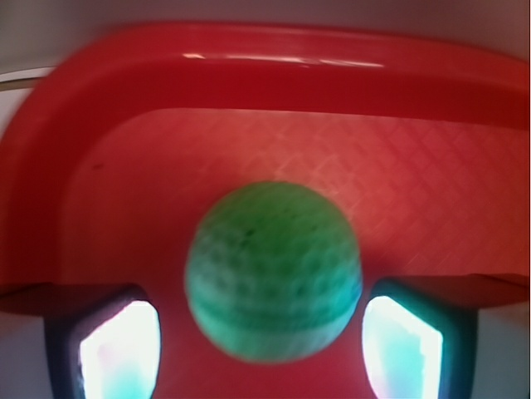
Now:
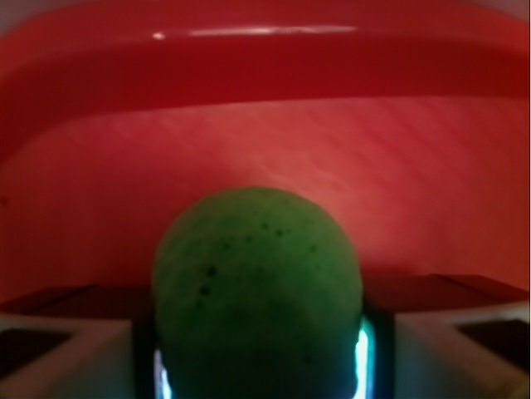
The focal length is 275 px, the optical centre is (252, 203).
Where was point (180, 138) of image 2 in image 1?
[242, 132]
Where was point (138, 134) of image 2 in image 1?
[211, 125]
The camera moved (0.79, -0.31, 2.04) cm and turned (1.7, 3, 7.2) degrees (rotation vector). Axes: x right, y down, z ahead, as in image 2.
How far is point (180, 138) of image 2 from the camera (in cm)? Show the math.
Same point in image 1: (242, 132)
Lens distortion: small
Corrected for the turn = (242, 132) rotated by (-1.7, -3, -7.2) degrees = (219, 143)
Disparity in x = 219 − 180 = 39 px
Pixels from centre = 219 − 252 = -33 px
Depth = (focal length × move right − pixels from centre × move ahead) ÷ disparity = (275 × 0.79 − (-33) × 2.04) ÷ 39 = (217.25 − (-67.32)) ÷ 39 = 284.57 ÷ 39 = 7.3 cm
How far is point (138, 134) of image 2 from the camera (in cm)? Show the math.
Same point in image 1: (211, 125)
Lens distortion: small
Corrected for the turn = (211, 125) rotated by (-1.7, -3, -7.2) degrees = (188, 140)
Disparity in x = 188 − 138 = 50 px
Pixels from centre = 188 − 252 = -64 px
Depth = (focal length × move right − pixels from centre × move ahead) ÷ disparity = (275 × 0.79 − (-64) × 2.04) ÷ 50 = (217.25 − (-130.56)) ÷ 50 = 347.81 ÷ 50 = 7.0 cm
